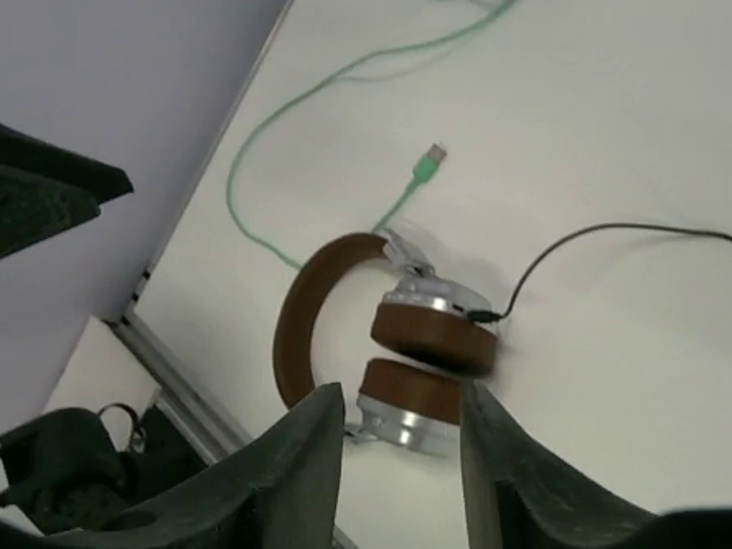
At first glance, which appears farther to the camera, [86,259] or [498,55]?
[86,259]

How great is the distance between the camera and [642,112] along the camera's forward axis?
40.5 centimetres

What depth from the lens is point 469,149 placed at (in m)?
0.490

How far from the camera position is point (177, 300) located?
683mm

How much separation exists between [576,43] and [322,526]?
1.405 feet

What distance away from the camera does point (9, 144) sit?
36.2cm

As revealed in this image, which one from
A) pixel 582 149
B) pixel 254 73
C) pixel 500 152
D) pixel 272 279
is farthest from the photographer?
pixel 254 73

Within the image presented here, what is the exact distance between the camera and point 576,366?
381mm

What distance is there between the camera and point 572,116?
438mm

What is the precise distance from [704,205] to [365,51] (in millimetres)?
351

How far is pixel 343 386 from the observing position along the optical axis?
0.499 metres

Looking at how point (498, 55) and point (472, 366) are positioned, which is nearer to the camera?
point (472, 366)

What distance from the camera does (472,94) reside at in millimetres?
504

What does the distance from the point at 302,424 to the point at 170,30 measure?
0.694 m

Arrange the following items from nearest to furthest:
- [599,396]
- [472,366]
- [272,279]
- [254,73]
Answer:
[599,396] → [472,366] → [272,279] → [254,73]

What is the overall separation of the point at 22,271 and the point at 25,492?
12.73 inches

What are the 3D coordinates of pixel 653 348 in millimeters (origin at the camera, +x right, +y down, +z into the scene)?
(163, 42, 354)

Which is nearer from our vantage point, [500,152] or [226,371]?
[500,152]

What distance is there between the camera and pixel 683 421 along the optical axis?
1.087ft

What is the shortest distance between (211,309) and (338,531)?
26.7 cm

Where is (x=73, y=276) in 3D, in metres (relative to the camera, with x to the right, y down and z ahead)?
(-0.324, 0.003, 0.753)

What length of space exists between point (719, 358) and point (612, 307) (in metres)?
0.068

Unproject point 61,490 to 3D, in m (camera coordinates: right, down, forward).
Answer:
(-0.216, 0.154, 0.472)
